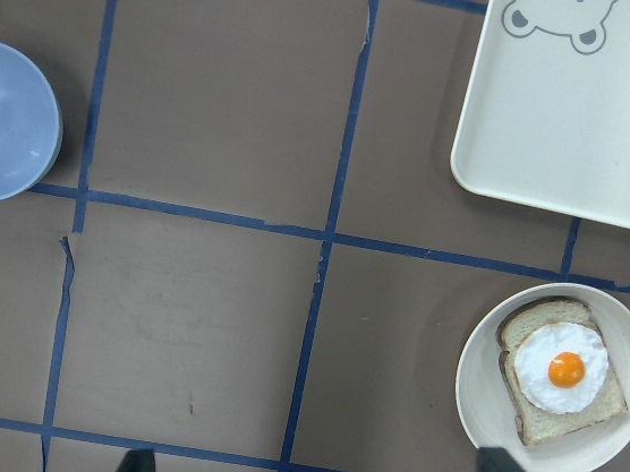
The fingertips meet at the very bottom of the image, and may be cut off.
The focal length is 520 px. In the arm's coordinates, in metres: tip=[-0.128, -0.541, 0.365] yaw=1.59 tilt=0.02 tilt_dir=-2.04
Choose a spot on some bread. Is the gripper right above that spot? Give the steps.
Bread: at (537, 425)
Going straight down, the gripper lands at: (290, 295)
Error right in the picture ≈ 0.240 m
Error up in the picture ≈ -0.128 m
Picture right, in the arm's axes = (cos(yaw), sin(yaw)) = (cos(1.59), sin(1.59)) = (-0.019, 1.000)
Picture up, in the arm's axes = (-sin(yaw), cos(yaw)) = (-1.000, -0.019)
Move = error right × picture right + error up × picture up = 0.240 × (-0.019, 1.000) + (-0.128) × (-1.000, -0.019) = (0.123, 0.242) m
Goal = tip + move = (-0.128, -0.541) + (0.123, 0.242) = (-0.005, -0.299) m
Distance to move = √(0.123² + 0.242²) = 0.271 m
Lined up (within 0.02 m)? 0.271 ≥ 0.02, so no
